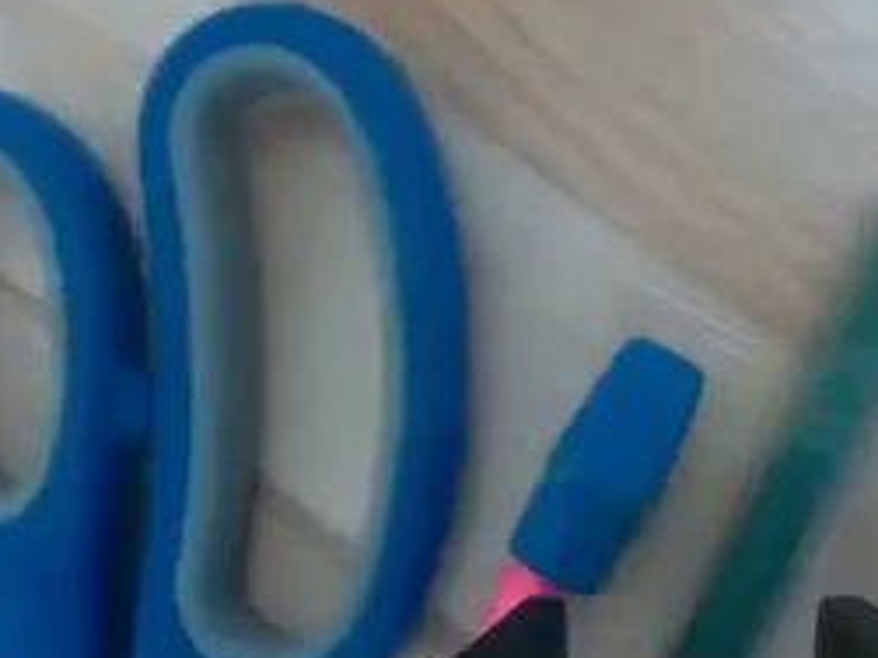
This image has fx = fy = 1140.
(1) To slide the blue-handled scissors away from the centre of the photo, which side of it should you push on, left or right? Format: JSON
Solution: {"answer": "right"}
(2) Which way should the camera turn, left or right, for the blue-handled scissors to leave the frame before whatever is at the centre of the current view does? Format: JSON
Solution: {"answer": "right"}
